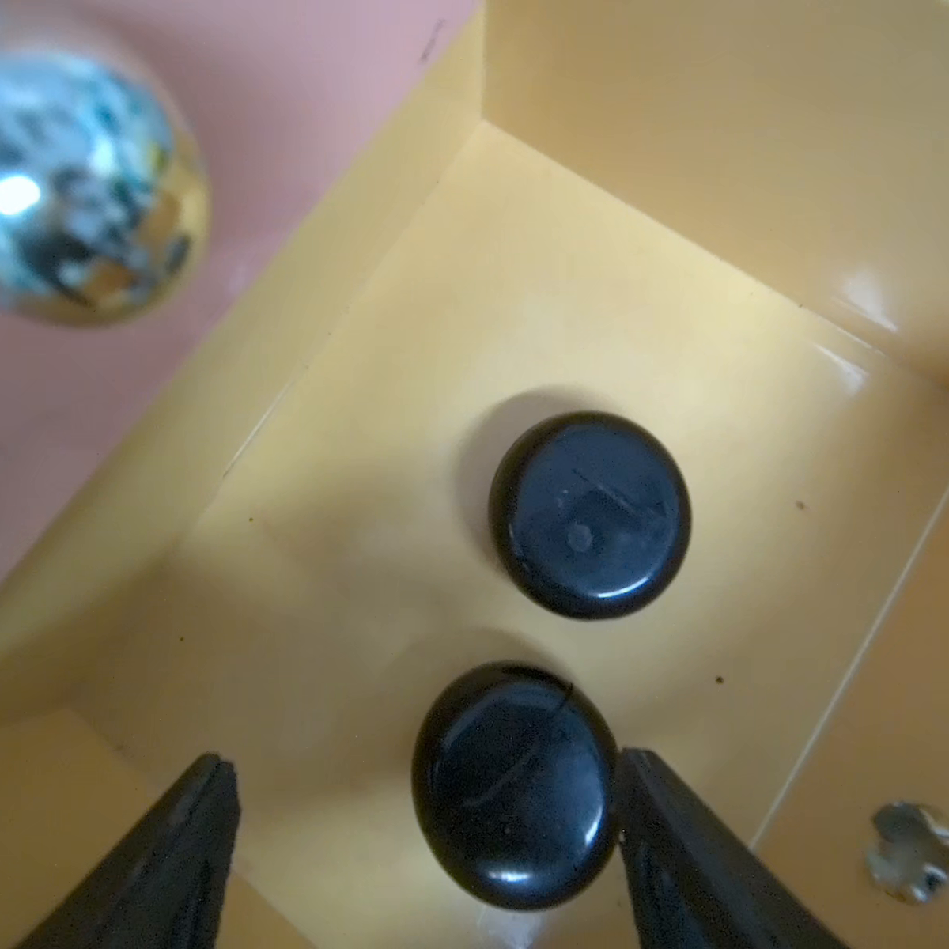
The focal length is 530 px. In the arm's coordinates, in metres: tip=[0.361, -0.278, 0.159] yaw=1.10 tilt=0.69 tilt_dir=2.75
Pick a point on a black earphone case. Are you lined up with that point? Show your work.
Black earphone case: pixel (518, 789)
Spot straight below the gripper: (433, 734)
Error right in the image ≈ 0.020 m
Error up in the image ≈ -0.010 m
Image right, in the arm's axes = (cos(yaw), sin(yaw)) = (cos(1.10), sin(1.10)) = (0.454, 0.891)
Image up, in the arm's axes = (-sin(yaw), cos(yaw)) = (-0.891, 0.454)
Move = error right × image right + error up × image up = 0.020 × (0.454, 0.891) + (-0.010) × (-0.891, 0.454) = (0.018, 0.013) m
Target = tip + move = (0.361, -0.278) + (0.018, 0.013) = (0.379, -0.265) m
Distance to move = √(0.018² + 0.013²) = 0.022 m
Lined up (within 0.02 m)? 0.022 ≥ 0.02, so no
